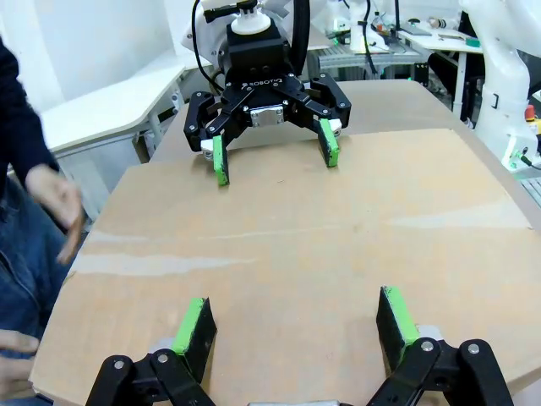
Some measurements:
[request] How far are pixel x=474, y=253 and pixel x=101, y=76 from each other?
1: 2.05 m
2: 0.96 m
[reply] 1
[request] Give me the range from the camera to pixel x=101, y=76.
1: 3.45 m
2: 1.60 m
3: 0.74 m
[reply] 2
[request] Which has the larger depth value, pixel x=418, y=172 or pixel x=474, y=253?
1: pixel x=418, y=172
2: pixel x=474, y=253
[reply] 1
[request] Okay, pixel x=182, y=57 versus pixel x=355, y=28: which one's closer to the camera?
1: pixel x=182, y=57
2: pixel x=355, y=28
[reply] 2
